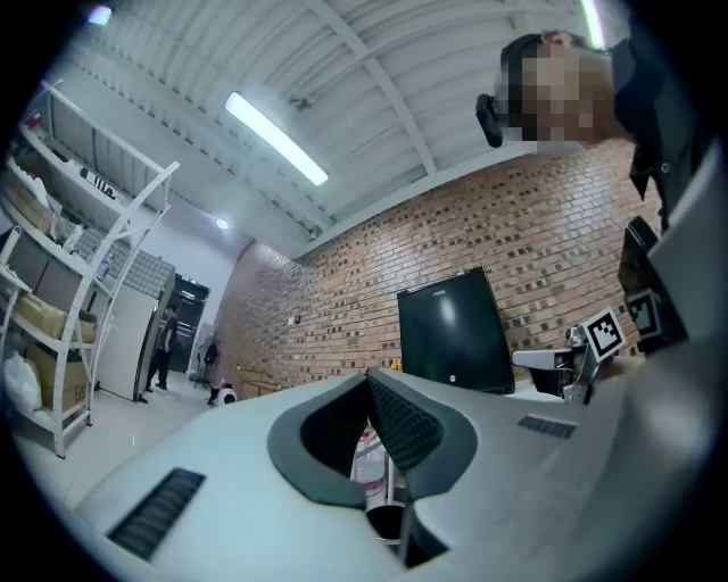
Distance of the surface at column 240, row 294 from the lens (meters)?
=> About 3.650 meters
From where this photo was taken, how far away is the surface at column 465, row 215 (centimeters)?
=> About 120.2 centimeters
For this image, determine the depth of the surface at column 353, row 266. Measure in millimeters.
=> About 1697 millimeters
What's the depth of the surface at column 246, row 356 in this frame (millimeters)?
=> About 2306 millimeters
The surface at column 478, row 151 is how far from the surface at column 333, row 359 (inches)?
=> About 104.5 inches
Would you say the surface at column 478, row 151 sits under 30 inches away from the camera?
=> No
